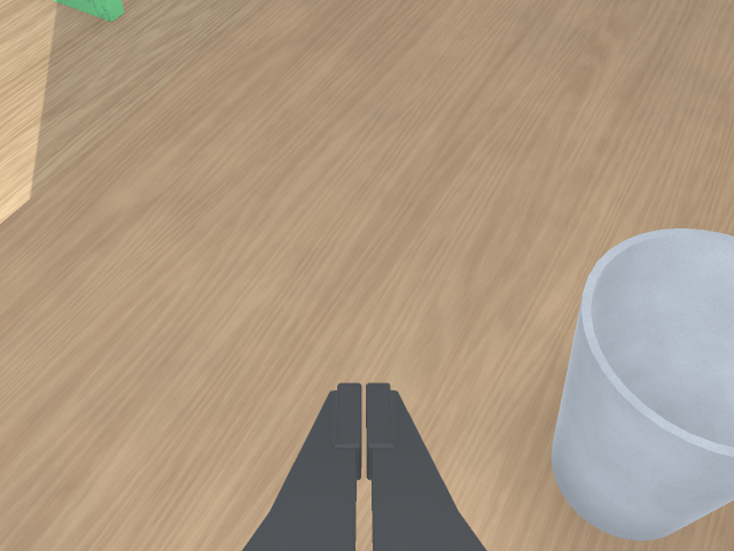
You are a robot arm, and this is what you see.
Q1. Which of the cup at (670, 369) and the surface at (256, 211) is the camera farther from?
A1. the surface at (256, 211)

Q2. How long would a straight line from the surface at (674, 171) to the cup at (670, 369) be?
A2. 6.6 inches

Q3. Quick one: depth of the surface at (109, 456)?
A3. 11.9 inches

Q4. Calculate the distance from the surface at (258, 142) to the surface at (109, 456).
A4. 8.0 inches

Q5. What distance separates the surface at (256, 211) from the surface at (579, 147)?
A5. 7.7 inches

